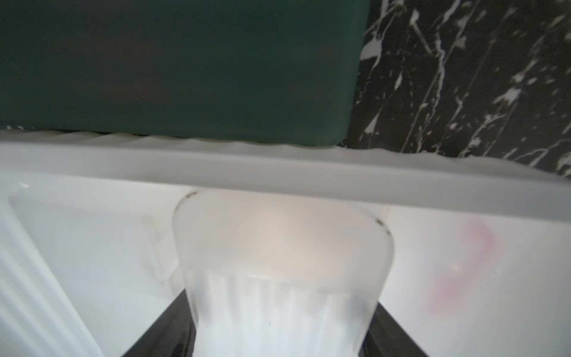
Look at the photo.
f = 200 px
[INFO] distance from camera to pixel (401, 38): 9.0 cm
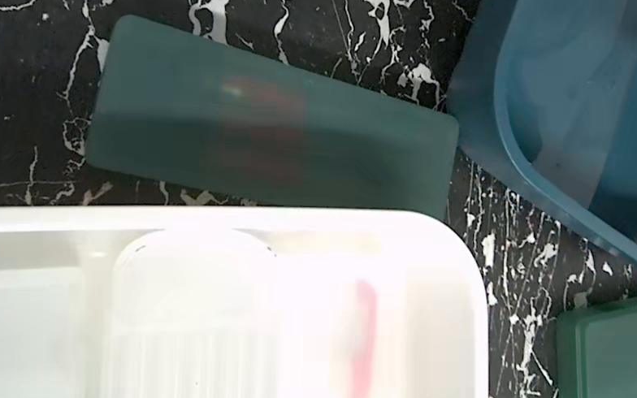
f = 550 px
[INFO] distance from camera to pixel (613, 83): 38.9 cm
